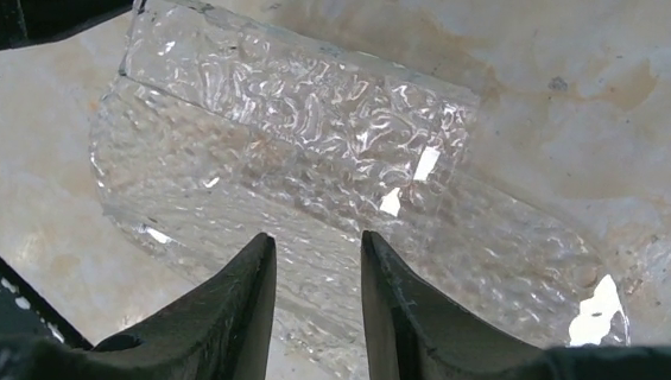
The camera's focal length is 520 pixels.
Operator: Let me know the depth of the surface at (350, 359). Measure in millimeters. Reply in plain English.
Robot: The distance from the camera to the surface at (350, 359) is 256 millimeters.
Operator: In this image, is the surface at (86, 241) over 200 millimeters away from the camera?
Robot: yes
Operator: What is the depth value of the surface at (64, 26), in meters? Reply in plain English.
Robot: The depth of the surface at (64, 26) is 0.164 meters.
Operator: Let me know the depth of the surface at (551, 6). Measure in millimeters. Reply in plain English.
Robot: From the viewpoint of this photo, the surface at (551, 6) is 210 millimeters away.
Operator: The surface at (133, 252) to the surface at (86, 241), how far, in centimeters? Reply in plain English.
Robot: The distance from the surface at (133, 252) to the surface at (86, 241) is 3.6 centimeters.
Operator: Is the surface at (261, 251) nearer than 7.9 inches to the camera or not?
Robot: yes
